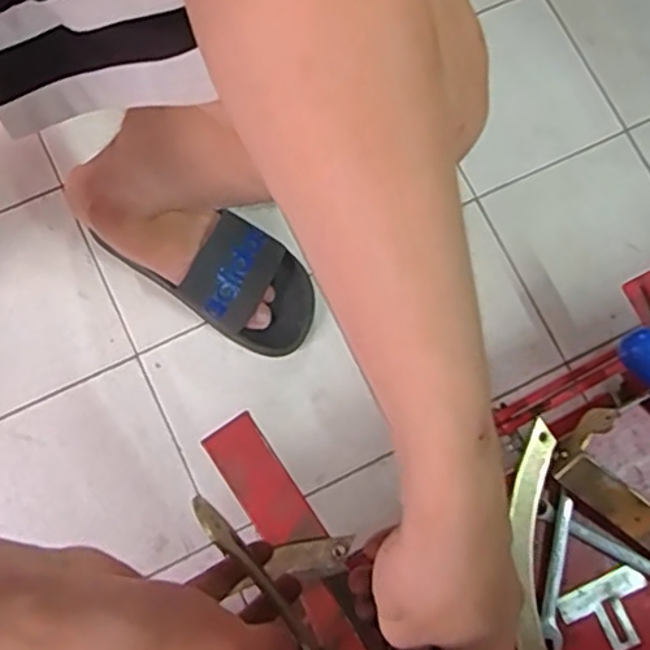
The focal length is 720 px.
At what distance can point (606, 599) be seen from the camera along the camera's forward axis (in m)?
0.543

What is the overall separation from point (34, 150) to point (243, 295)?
0.906 ft

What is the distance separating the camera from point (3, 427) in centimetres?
69.5

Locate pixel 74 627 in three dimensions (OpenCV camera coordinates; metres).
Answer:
(-0.090, 0.108, 0.261)

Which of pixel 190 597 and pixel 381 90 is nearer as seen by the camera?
pixel 381 90

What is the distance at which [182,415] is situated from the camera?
2.341 feet

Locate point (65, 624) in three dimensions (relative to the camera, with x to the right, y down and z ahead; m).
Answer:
(-0.093, 0.107, 0.260)

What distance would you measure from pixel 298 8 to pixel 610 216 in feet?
2.160

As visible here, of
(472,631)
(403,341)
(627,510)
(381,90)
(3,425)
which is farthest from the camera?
(3,425)

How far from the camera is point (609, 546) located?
550mm

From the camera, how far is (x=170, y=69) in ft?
1.021

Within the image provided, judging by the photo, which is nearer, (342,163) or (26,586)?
(342,163)

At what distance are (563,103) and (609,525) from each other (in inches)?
18.71

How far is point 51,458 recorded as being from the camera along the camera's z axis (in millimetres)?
695

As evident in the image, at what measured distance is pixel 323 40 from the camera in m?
0.219

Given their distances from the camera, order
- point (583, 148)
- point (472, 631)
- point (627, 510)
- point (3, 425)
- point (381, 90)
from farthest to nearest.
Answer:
1. point (583, 148)
2. point (3, 425)
3. point (627, 510)
4. point (472, 631)
5. point (381, 90)

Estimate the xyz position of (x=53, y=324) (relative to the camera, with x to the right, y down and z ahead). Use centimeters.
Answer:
(-27.5, -0.1, 72.3)

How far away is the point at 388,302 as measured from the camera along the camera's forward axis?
0.248 meters

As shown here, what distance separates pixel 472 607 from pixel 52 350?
0.554 meters

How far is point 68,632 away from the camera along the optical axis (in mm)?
260

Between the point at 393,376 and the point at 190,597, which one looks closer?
the point at 393,376

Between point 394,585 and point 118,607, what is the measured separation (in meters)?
0.105

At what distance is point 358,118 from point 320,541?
350mm
